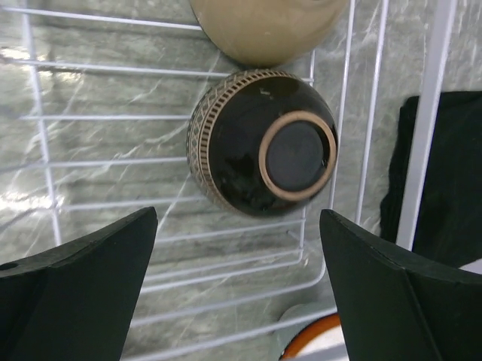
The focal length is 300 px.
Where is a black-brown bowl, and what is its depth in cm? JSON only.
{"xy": [264, 154], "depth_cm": 16.9}
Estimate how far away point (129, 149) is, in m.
0.223
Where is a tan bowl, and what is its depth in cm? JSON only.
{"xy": [264, 26], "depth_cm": 17.5}
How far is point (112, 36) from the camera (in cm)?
20.1
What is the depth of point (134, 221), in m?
0.123
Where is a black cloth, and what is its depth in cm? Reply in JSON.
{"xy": [452, 174], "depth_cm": 30.7}
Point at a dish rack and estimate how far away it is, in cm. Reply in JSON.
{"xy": [432, 112], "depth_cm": 16.2}
